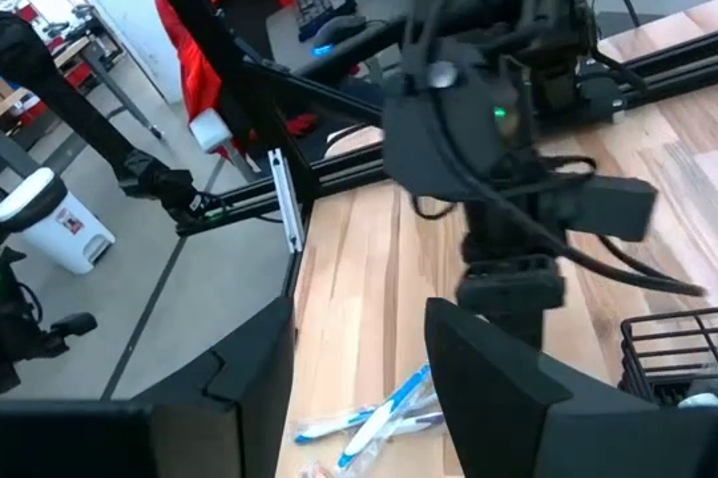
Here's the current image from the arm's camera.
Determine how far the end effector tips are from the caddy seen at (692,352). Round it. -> The Euclidean distance from the gripper fingertips to the caddy seen at (692,352) is 14 inches.
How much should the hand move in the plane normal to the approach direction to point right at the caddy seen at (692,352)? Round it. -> To center the caddy seen at (692,352) on the tool axis, the gripper moves 11 inches right and 5 inches down.
